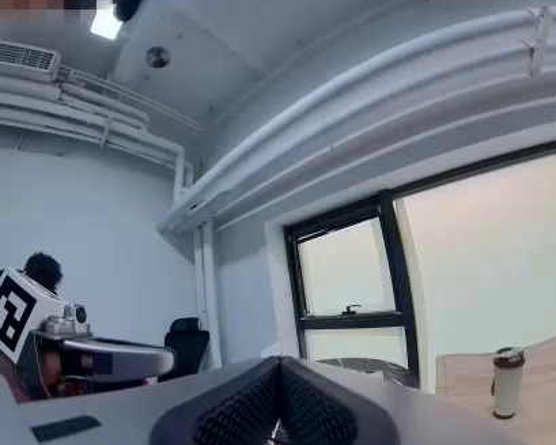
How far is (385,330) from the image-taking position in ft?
4.009

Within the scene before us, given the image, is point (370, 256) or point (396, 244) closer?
point (396, 244)

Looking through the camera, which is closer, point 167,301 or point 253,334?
point 253,334

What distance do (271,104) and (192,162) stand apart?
1147mm

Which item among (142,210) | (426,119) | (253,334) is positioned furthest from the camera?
(142,210)

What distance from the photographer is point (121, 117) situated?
161.6 centimetres

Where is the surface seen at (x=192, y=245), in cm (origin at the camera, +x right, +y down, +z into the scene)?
(-101.0, 25.1, 232.1)

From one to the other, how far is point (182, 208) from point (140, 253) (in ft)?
2.245

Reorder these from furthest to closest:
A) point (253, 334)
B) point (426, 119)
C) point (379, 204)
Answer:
point (253, 334)
point (379, 204)
point (426, 119)

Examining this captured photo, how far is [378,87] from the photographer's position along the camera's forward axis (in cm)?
88.6

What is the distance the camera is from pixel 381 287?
1.339 m

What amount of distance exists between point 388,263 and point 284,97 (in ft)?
5.202

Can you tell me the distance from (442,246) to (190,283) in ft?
7.680

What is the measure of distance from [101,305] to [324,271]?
198.6cm

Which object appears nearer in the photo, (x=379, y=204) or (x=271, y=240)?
(x=379, y=204)

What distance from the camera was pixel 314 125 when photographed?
3.685ft

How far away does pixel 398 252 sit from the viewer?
1.228m

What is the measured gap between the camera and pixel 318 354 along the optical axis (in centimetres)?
150.6

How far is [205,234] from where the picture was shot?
6.571 ft

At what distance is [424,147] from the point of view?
1.028 meters

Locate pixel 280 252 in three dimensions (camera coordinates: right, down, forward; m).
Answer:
(0.023, 0.260, 1.789)

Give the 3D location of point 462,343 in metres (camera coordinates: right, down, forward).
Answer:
(1.176, 0.708, 0.876)

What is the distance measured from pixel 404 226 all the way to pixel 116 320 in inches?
98.00
